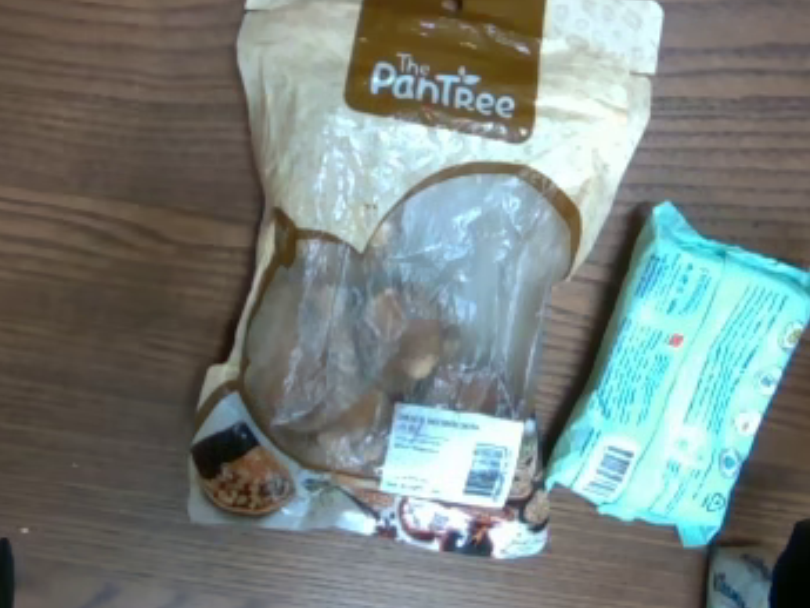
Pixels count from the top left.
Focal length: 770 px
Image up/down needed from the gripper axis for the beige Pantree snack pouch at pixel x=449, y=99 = Up.
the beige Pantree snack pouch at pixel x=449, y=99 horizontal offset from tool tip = Right: 3.0 centimetres.
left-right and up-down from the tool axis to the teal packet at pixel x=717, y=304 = Right: 13.4 centimetres, down: 6.0 centimetres.
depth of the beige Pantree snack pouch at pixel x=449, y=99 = 28.0 centimetres.
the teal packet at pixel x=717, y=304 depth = 29.2 centimetres.
